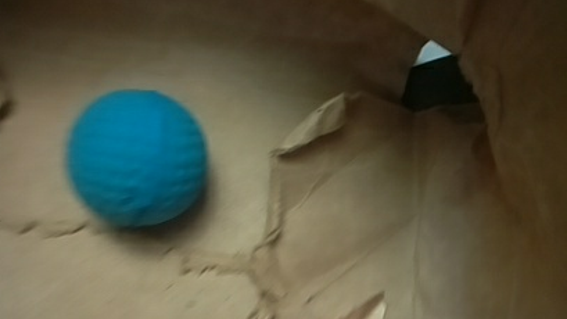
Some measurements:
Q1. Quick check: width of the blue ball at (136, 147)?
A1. Best guess: 38 millimeters.

